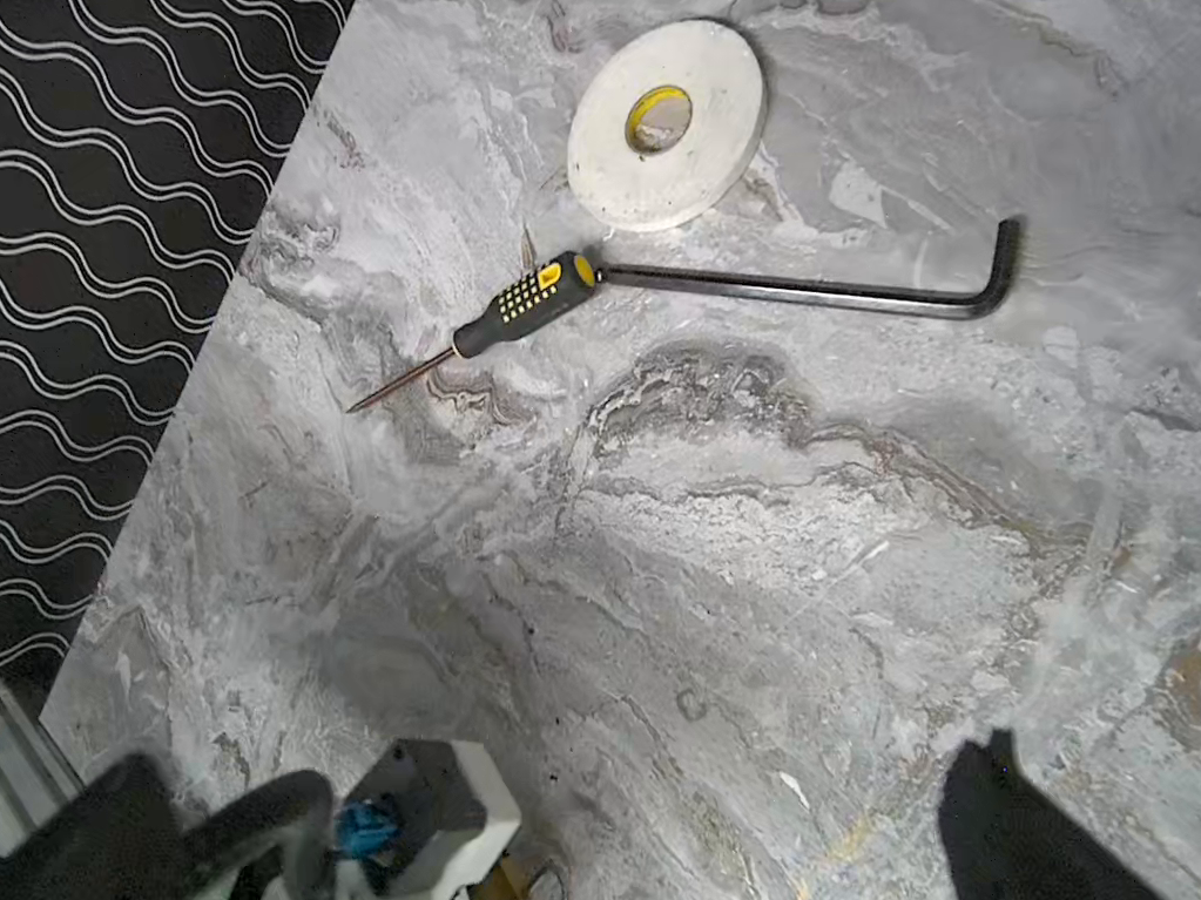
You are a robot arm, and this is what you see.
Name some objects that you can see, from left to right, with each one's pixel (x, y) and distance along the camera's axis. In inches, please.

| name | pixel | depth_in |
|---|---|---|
| yellow black screwdriver | [564, 283] | 16.5 |
| white tape roll | [672, 121] | 17.5 |

